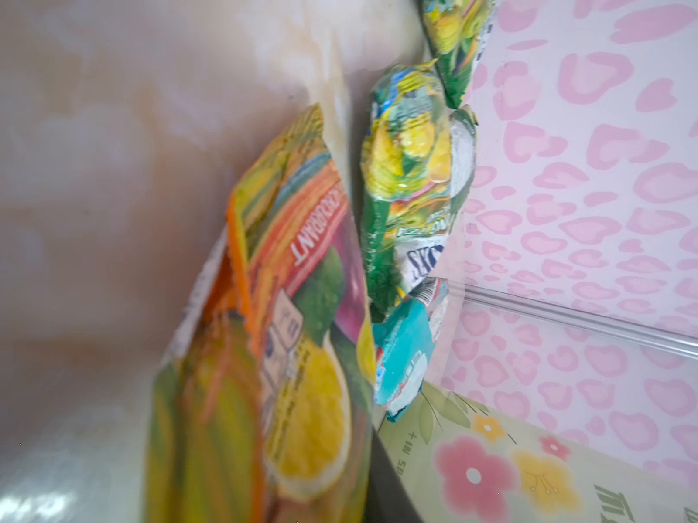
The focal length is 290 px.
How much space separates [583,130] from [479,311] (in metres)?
0.523

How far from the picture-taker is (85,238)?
66 mm

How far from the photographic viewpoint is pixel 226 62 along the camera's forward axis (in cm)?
8.9

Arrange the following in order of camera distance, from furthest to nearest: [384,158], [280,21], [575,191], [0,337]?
1. [575,191]
2. [384,158]
3. [280,21]
4. [0,337]

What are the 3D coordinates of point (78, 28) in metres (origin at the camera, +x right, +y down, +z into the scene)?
(-0.058, -0.047, 0.058)

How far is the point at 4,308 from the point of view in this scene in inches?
2.17

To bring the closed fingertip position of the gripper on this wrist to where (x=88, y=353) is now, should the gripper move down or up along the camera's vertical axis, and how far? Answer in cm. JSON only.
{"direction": "up", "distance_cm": 2.8}

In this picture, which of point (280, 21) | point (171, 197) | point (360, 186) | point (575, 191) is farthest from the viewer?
point (575, 191)

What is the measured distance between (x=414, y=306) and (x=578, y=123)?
0.344m

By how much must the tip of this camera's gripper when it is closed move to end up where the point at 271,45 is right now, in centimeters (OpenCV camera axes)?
(-1.9, -12.4, 1.0)

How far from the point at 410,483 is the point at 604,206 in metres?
0.471

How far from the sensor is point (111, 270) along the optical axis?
7.2 centimetres

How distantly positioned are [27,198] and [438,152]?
181mm

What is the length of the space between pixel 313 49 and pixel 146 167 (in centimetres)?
8.8

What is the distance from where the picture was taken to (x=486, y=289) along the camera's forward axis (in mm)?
821

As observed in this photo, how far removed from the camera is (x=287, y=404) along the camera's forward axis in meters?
0.060

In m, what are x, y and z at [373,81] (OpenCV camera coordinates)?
(0.013, -0.098, 0.173)

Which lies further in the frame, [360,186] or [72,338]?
[360,186]

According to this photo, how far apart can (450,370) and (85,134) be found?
2.784 feet

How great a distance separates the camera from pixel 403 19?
0.192 metres

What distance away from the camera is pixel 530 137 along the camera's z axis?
42.9 centimetres

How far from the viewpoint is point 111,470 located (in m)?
0.081

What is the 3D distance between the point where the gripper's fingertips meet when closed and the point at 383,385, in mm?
141

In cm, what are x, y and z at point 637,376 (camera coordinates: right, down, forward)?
(60.6, 22.7, 68.0)

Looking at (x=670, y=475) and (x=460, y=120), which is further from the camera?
(x=670, y=475)

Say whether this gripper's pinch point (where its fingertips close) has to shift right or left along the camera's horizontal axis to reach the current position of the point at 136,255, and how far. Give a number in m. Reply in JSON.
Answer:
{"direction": "left", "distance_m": 0.050}

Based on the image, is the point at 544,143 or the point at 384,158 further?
the point at 544,143
